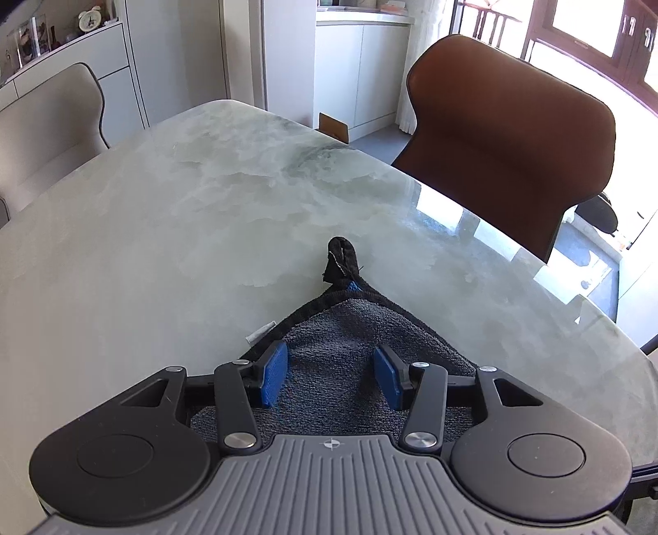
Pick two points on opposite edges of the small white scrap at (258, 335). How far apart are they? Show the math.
Physical size ≈ 2.1 cm
Edges: (247, 343), (276, 324)
Size in pixels = √((276 - 247)² + (343 - 324)²) = 35 px
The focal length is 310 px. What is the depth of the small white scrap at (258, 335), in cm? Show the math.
Distance = focal length · physical size / size in pixels = 310 · 2.1 / 35 = 18.6 cm
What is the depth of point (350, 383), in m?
0.15
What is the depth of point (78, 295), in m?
0.19
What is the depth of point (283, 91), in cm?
103.0
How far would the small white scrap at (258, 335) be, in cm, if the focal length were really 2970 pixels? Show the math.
Distance = focal length · physical size / size in pixels = 2970 · 2.1 / 35 = 178.2 cm
